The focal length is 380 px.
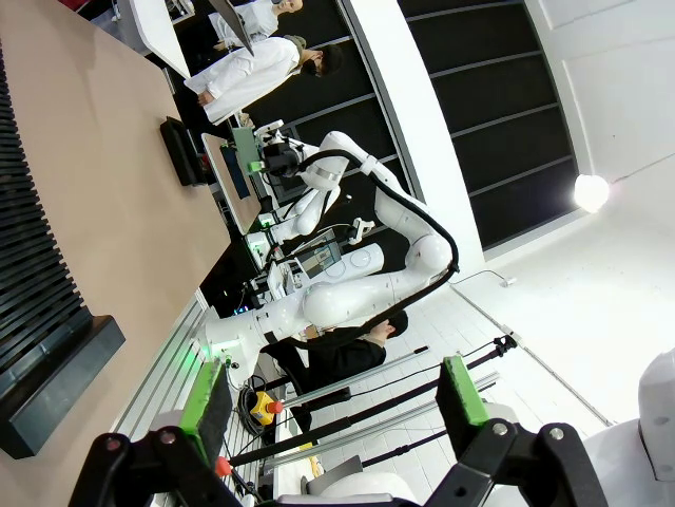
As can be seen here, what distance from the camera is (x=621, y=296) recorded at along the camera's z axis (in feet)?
11.147

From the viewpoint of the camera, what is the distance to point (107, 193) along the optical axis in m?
0.480

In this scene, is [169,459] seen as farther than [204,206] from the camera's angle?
No

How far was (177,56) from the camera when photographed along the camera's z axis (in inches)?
51.77

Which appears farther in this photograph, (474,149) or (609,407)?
(474,149)

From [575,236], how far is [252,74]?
5.203 metres

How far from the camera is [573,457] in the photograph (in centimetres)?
7.8

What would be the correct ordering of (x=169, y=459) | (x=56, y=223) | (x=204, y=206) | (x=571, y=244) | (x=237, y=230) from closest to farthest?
(x=169, y=459), (x=56, y=223), (x=204, y=206), (x=237, y=230), (x=571, y=244)

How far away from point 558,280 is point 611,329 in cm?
129.5

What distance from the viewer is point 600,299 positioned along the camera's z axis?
11.658 ft

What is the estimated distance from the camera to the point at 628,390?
2.354m

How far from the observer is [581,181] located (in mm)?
2821

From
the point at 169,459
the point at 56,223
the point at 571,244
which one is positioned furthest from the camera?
the point at 571,244

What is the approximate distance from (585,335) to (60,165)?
4.079 metres

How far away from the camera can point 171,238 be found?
0.683m

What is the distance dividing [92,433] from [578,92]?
643.7cm

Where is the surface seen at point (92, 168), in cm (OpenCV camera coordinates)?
(-34.7, -12.9, 45.4)

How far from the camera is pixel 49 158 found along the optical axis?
350mm

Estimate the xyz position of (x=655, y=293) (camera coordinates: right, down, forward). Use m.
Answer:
(3.478, 0.368, 3.133)

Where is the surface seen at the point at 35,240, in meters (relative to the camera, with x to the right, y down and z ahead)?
(-0.273, -0.017, 0.269)

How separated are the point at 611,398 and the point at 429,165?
3.709m

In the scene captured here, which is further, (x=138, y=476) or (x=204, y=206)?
(x=204, y=206)

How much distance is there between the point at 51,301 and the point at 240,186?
2181 millimetres
